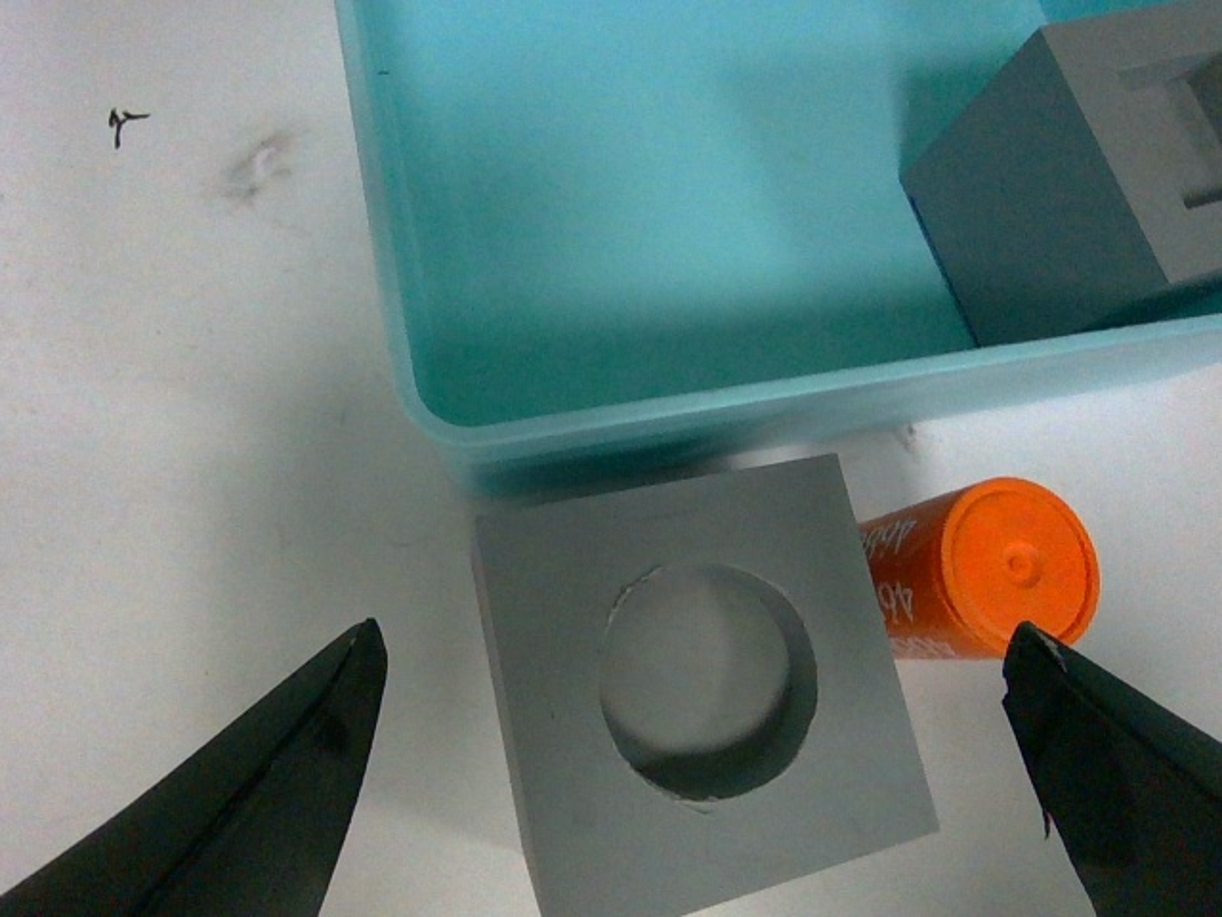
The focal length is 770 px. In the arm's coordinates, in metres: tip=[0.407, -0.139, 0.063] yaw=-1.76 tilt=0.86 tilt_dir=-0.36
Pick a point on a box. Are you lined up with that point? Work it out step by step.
Box: at (650, 230)
Spot straight below the gripper: (589, 664)
Error right in the image ≈ 0.032 m
Error up in the image ≈ 0.159 m
Image right, in the arm's axes = (cos(yaw), sin(yaw)) = (cos(-1.76), sin(-1.76)) = (-0.188, -0.982)
Image up, in the arm's axes = (-sin(yaw), cos(yaw)) = (0.982, -0.188)
Move = error right · image right + error up · image up = 0.032 · (-0.188, -0.982) + 0.159 · (0.982, -0.188) = (0.150, -0.061) m
Target = tip + move = (0.407, -0.139) + (0.150, -0.061) = (0.557, -0.200) m
Distance to move = √(0.150² + (-0.061)²) = 0.162 m
Lined up (within 0.02 m)? 0.162 ≥ 0.02, so no
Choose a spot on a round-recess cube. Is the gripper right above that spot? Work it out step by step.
Round-recess cube: at (705, 684)
Spot straight below the gripper: (589, 664)
Error right in the image ≈ 0.027 m
Error up in the image ≈ -0.003 m
Image right, in the arm's axes = (cos(yaw), sin(yaw)) = (cos(-1.76), sin(-1.76)) = (-0.188, -0.982)
Image up, in the arm's axes = (-sin(yaw), cos(yaw)) = (0.982, -0.188)
Move = error right · image right + error up · image up = 0.027 · (-0.188, -0.982) + (-0.003) · (0.982, -0.188) = (-0.008, -0.026) m
Target = tip + move = (0.407, -0.139) + (-0.008, -0.026) = (0.399, -0.165) m
Distance to move = √((-0.008)² + (-0.026)²) = 0.027 m
Lined up (within 0.02 m)? 0.027 ≥ 0.02, so no
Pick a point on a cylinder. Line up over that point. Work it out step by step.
Cylinder: at (984, 575)
Spot straight below the gripper: (589, 664)
Error right in the image ≈ 0.097 m
Error up in the image ≈ 0.024 m
Image right, in the arm's axes = (cos(yaw), sin(yaw)) = (cos(-1.76), sin(-1.76)) = (-0.188, -0.982)
Image up, in the arm's axes = (-sin(yaw), cos(yaw)) = (0.982, -0.188)
Move = error right · image right + error up · image up = 0.097 · (-0.188, -0.982) + 0.024 · (0.982, -0.188) = (0.005, -0.100) m
Target = tip + move = (0.407, -0.139) + (0.005, -0.100) = (0.412, -0.239) m
Distance to move = √(0.005² + (-0.100)²) = 0.100 m
Lined up before the move (within 0.02 m)? 0.100 ≥ 0.02, so no
